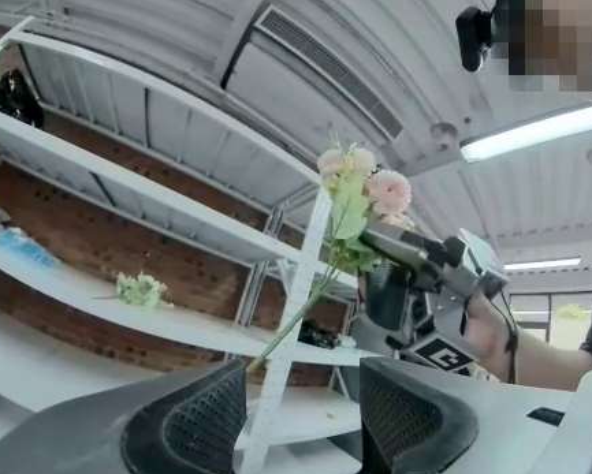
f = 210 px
dist the spot at pixel 319,191 to the spot at pixel 119,178 (cm) = 85.1
dist the spot at pixel 409,114 to the spot at pixel 343,71 (cm) = 70.5
dist the spot at pixel 289,388 to the spot at pixel 475,138 (cm) = 225.7
camera range to the spot at pixel 279,411 (cm) = 91.6
depth order the spot at pixel 289,388 vs the spot at pixel 119,178 - farther = spot at pixel 289,388
distance camera to the spot at pixel 409,114 (cm) = 150.2
the spot at pixel 343,71 observed depth (cm) = 118.5
lens-to-spot at pixel 475,138 distance (cm) = 109.1
